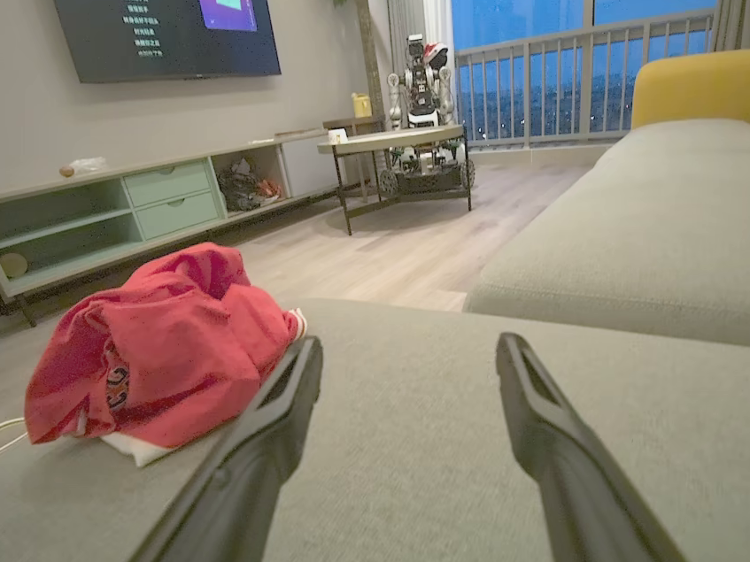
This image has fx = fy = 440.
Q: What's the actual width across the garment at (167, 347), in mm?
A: Looks like 127 millimeters.
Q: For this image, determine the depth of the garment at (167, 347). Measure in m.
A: It's roughly 0.319 meters from the lens.
